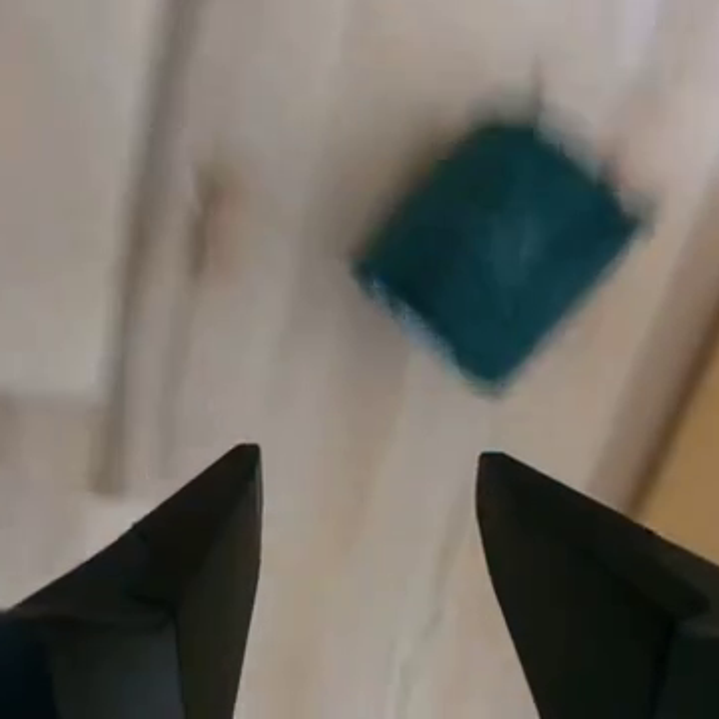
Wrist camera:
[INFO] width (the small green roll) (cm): 5.5
